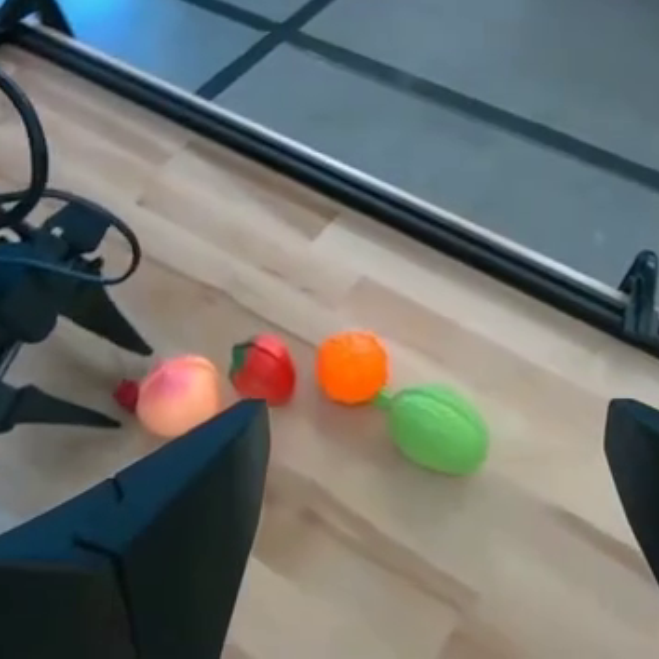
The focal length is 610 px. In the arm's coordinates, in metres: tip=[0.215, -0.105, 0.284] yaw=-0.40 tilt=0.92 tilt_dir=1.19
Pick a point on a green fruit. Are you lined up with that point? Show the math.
Green fruit: pixel (434, 423)
Going straight down, the gripper lands at: (428, 618)
Gap right in the image ≈ 0.006 m
Gap up in the image ≈ 0.109 m
Image right, in the arm's axes = (cos(yaw), sin(yaw)) = (cos(-0.40), sin(-0.40)) = (0.921, -0.389)
Image up, in the arm's axes = (-sin(yaw), cos(yaw)) = (0.389, 0.921)
Move = gap right × image right + gap up × image up = 0.006 × (0.921, -0.389) + 0.109 × (0.389, 0.921) = (0.048, 0.098) m
Target = tip + move = (0.215, -0.105) + (0.048, 0.098) = (0.263, -0.007) m
Length of the move = √(0.048² + 0.098²) = 0.109 m
Lined up (within 0.02 m)? 0.109 ≥ 0.02, so no
